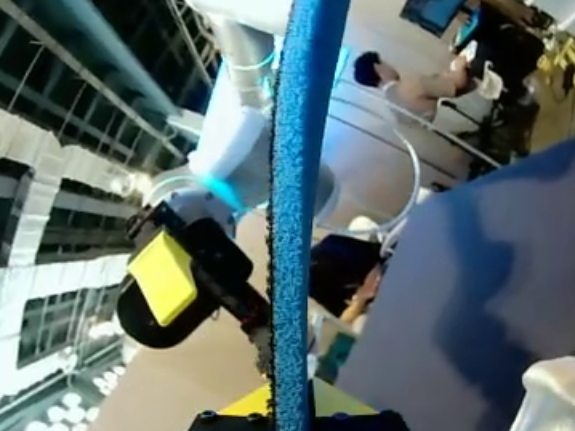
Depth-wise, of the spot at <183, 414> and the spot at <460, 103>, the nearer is the spot at <460, 103>.
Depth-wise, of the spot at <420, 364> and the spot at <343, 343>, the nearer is the spot at <420, 364>.
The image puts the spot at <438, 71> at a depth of 2.17 meters.
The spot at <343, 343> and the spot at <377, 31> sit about 2.24 meters from each other.
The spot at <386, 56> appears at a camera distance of 2.17 meters.
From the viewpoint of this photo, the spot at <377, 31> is 2.20 meters away.
